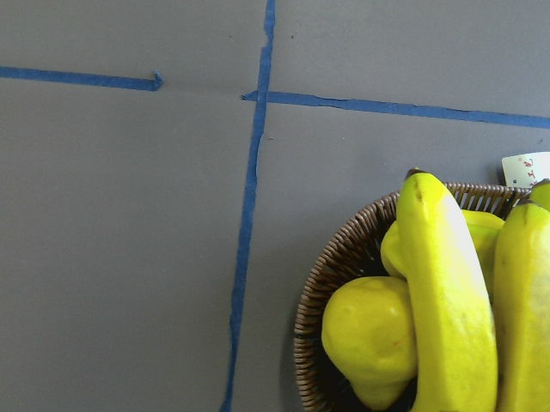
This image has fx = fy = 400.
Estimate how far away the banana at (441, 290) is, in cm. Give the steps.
Real size ≈ 4.0 cm
Edge pixels: (410, 293), (485, 288)
Apparent size = √((485 - 410)² + (293 - 288)²) = 75 px
Distance from the camera = focal length · real size / apparent size = 400 · 4.0 / 75 = 21.3 cm
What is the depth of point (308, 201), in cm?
33.2
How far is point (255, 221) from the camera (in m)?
0.33
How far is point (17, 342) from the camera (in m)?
0.31
